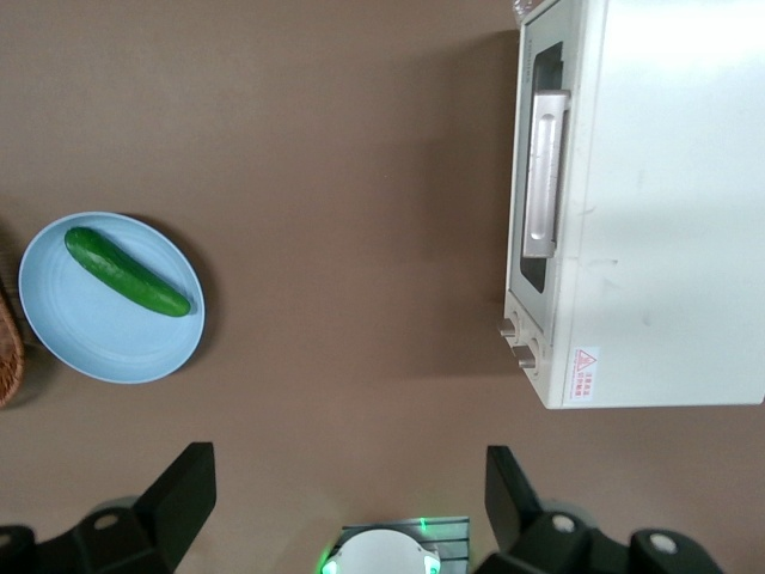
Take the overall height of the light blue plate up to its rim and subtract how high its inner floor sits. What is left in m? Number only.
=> 0.020
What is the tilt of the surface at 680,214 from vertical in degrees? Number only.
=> 89
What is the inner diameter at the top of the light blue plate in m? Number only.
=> 0.209
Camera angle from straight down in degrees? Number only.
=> 19
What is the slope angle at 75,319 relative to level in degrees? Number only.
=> 13
